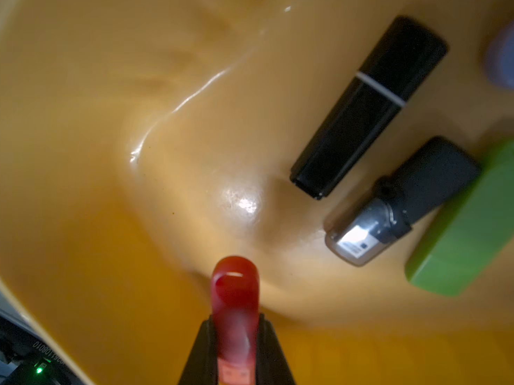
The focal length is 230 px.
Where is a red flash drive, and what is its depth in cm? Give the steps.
Location: (234, 368)
Endpoints: (213, 322), (258, 322)
Size in the image = 258 - 213 = 45 px
True size: about 1.4 cm
Distance from the camera = focal length * true size / size in the image = 230 * 1.4 / 45 = 7.2 cm
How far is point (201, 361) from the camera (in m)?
0.06
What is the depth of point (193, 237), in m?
0.13
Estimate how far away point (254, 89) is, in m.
0.09
